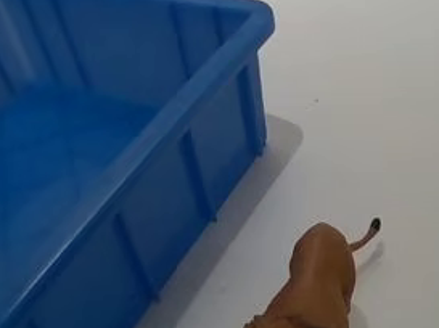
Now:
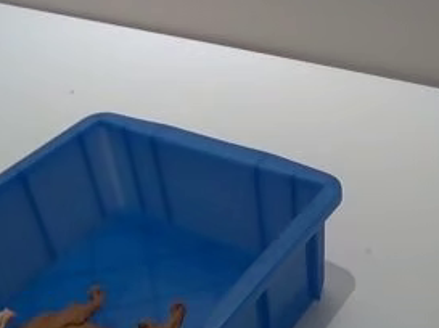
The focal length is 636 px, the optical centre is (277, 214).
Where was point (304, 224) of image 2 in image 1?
[230, 55]
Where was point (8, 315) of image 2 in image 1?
out of view
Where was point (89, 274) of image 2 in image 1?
out of view
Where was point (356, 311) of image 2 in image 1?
[304, 165]
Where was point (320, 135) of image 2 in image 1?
out of view
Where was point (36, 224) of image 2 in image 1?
out of view
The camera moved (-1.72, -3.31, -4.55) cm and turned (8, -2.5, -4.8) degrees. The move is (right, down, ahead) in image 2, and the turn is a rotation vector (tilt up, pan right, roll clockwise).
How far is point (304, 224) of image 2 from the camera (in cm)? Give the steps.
Match in image 1: (230, 55)
Lens distortion: small
Without the rotation = (230, 55) rotated by (-8, 2.5, 4.8) degrees = (268, 145)
Disparity in y = 145 − 224 = -79 px
Pixels from centre = 145 − 214 = -69 px
Depth = (focal length × move down − pixels from centre × move ahead) ÷ disparity = (636 × (-3.31) − (-69) × (-4.55)) ÷ (-79) = (-2105.16 − 313.95) ÷ (-79) = -2419.11 ÷ (-79) = 30.6 cm
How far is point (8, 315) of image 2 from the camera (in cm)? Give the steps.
Match in image 1: out of view, so can't triangulate
Depth ≈ 32.1 cm
